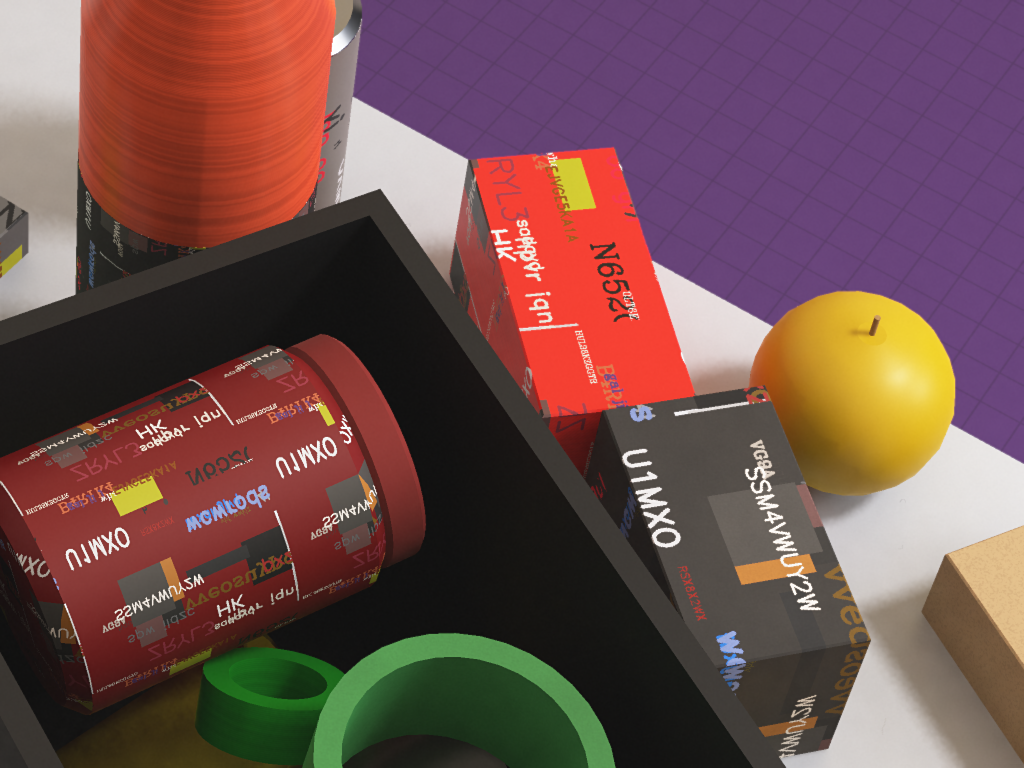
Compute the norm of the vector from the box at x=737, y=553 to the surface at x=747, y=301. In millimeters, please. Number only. 1175
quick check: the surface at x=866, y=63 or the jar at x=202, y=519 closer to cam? jar at x=202, y=519
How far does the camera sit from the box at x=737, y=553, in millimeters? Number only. 1120
